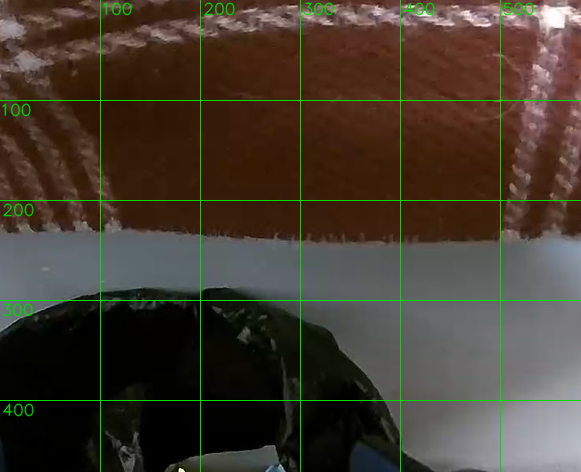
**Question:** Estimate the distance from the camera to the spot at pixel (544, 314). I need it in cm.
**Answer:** 25.3

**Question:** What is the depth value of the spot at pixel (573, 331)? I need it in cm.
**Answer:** 25.7

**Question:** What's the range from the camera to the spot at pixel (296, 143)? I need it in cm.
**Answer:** 14.3

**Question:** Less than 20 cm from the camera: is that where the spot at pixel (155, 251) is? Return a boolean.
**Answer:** False

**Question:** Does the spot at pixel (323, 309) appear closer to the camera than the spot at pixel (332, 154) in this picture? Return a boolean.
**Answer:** False

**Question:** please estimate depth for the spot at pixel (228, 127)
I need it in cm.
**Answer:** 14.2

